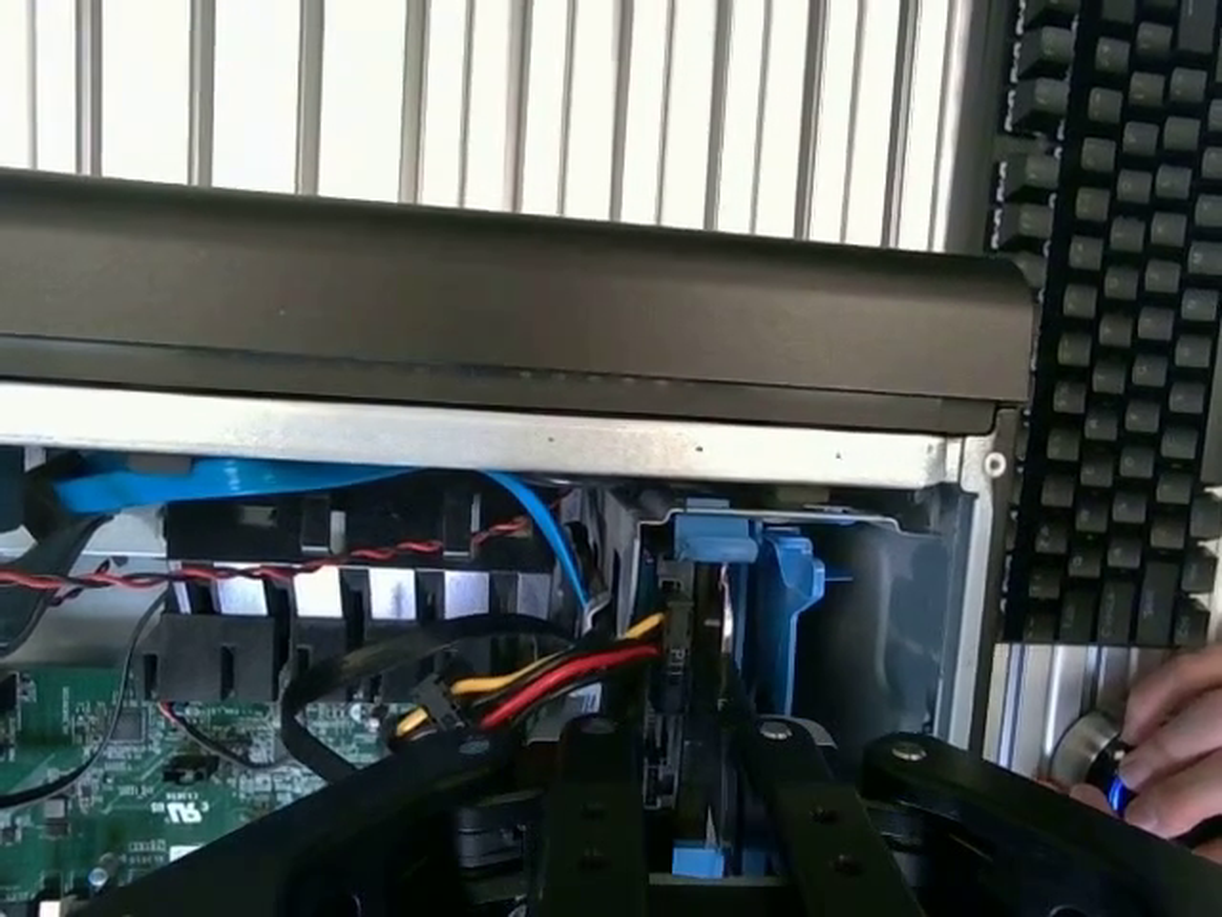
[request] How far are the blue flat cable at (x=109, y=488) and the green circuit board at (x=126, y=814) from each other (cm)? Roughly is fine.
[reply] 21
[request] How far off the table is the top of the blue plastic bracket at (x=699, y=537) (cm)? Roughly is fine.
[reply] 17
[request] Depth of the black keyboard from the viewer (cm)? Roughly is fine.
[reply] 30
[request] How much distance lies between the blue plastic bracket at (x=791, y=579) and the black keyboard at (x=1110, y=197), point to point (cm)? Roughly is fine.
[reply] 23
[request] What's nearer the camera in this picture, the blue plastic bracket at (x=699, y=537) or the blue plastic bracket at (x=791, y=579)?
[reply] blue plastic bracket at (x=699, y=537)
